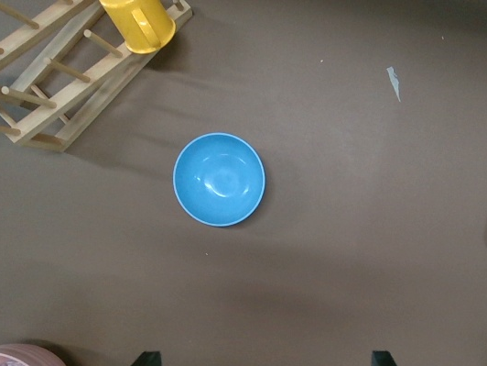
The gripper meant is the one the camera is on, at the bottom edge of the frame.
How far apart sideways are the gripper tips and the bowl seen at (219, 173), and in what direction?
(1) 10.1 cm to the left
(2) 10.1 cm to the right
(1) 10.1 cm to the left
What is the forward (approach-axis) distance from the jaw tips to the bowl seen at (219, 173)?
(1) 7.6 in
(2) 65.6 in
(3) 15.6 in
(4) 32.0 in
(3) 15.6 in
